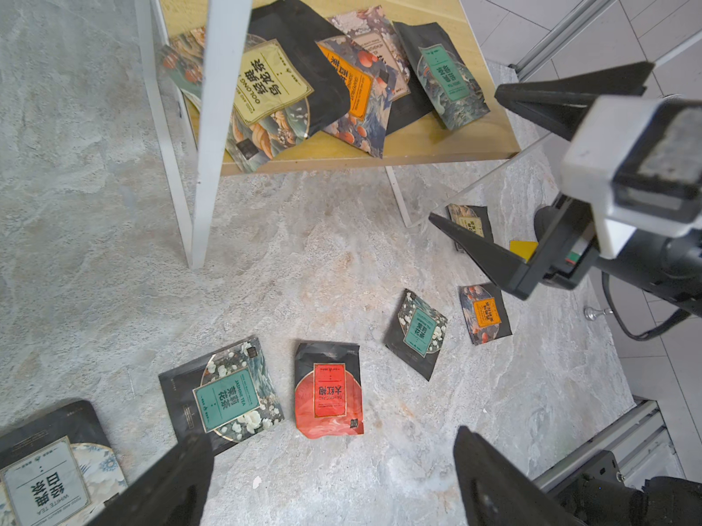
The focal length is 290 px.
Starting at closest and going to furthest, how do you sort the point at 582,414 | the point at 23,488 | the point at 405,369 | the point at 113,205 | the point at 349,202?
the point at 23,488 → the point at 113,205 → the point at 405,369 → the point at 349,202 → the point at 582,414

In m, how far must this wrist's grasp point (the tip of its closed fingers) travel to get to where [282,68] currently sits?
0.185

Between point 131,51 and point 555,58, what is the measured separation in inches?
31.90

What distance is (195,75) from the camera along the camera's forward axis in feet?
0.503

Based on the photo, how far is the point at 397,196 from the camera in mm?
425

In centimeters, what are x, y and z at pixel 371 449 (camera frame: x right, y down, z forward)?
(2.1, 18.7, 30.8)

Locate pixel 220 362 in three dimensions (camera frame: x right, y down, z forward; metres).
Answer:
(-0.120, 0.086, 0.261)

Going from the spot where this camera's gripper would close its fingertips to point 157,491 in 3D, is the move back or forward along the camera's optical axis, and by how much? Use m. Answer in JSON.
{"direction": "back", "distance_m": 0.029}

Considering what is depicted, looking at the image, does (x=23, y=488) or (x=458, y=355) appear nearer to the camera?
(x=23, y=488)

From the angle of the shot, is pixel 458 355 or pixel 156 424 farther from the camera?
pixel 458 355

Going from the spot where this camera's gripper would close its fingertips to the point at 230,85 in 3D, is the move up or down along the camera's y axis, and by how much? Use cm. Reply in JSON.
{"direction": "up", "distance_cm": 11.5}

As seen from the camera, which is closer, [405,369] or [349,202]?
[405,369]

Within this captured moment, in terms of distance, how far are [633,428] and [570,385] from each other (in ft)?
0.559

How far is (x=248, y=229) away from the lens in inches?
12.26

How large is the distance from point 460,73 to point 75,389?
0.390 meters

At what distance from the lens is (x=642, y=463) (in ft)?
1.697

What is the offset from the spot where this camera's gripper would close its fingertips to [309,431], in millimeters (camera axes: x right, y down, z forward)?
(-36, 99, 186)

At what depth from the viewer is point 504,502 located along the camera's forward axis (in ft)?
0.216

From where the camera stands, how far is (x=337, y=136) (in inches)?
7.38

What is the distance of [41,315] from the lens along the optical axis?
0.214 metres

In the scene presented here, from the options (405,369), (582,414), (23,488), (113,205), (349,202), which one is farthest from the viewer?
(582,414)

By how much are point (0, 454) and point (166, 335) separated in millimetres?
120

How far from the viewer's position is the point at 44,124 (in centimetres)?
25.1

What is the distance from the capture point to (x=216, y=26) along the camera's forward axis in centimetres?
8.7

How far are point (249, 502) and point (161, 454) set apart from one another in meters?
0.085

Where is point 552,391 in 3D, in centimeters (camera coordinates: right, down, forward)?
(31.3, 18.9, 46.9)

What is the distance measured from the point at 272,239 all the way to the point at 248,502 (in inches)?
9.14
